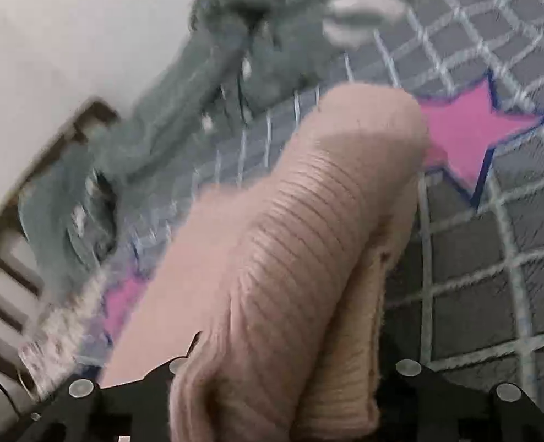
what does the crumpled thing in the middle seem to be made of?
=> soft fabric
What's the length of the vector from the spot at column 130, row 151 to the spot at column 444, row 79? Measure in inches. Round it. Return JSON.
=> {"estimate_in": 21}
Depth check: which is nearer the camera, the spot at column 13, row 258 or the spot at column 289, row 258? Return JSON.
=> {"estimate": "spot at column 289, row 258"}
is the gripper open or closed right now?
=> open, fingers apart
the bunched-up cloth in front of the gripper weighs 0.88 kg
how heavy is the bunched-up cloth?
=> 0.88 kg
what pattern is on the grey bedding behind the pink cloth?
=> light grid lines with pink stars
